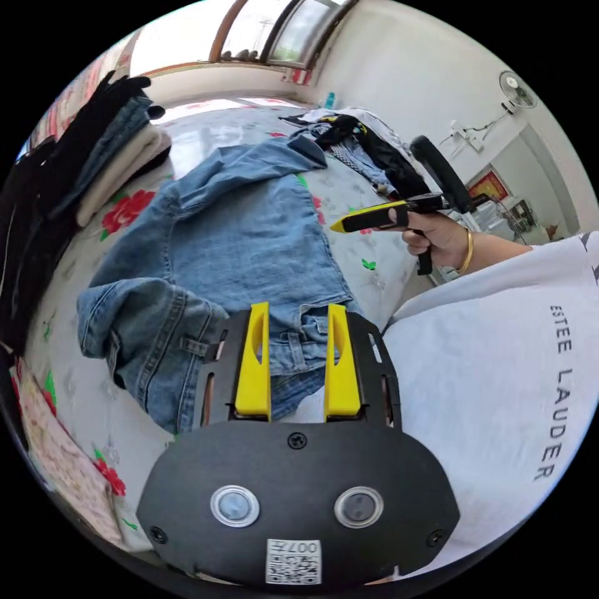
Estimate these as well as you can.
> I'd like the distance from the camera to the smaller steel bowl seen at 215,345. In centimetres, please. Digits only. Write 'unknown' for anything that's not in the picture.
unknown
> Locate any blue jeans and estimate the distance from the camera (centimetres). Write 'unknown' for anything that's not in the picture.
249,237, 25.2 centimeters
